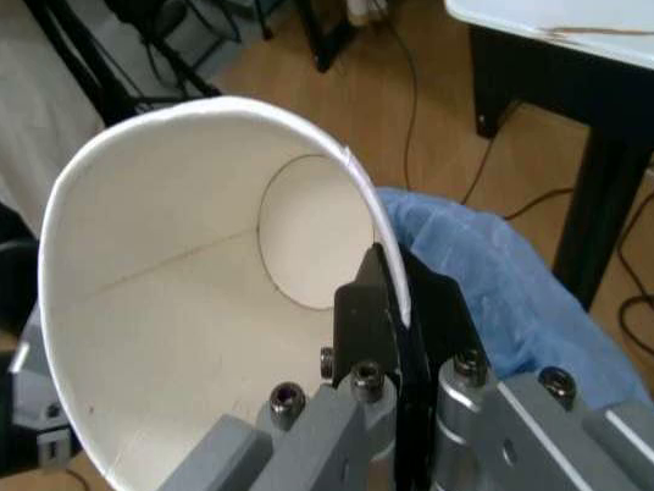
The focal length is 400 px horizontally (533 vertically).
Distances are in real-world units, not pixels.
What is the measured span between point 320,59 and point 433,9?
0.544 metres

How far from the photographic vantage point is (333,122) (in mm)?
1644

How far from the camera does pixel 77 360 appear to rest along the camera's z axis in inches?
5.69

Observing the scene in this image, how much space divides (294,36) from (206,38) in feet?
2.430

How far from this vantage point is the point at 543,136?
1.201 metres

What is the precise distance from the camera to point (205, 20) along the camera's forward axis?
265.0 cm

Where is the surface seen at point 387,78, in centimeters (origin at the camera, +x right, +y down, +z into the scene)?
(25.6, -52.0, 166.3)

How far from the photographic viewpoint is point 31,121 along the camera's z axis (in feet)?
2.321

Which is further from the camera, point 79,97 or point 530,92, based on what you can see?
point 79,97

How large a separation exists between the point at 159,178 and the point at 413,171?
1.260 metres

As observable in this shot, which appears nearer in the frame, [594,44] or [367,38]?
[594,44]

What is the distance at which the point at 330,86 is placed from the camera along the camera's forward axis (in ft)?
5.904

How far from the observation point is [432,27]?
1735 millimetres

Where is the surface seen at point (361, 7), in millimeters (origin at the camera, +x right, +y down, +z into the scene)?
(149, -741, 1673)

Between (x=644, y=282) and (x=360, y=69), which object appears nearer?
(x=644, y=282)

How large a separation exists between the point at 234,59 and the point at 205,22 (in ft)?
1.751

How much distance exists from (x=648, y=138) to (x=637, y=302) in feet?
2.776

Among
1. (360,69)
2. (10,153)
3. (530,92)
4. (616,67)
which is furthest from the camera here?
(360,69)

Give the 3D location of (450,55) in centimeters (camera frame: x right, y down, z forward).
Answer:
(50.2, -57.2, 159.1)

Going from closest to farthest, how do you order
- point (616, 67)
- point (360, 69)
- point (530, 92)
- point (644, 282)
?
point (616, 67) < point (530, 92) < point (644, 282) < point (360, 69)

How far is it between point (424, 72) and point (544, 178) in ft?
2.145

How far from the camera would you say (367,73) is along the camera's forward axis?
1736mm

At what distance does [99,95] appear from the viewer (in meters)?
0.862
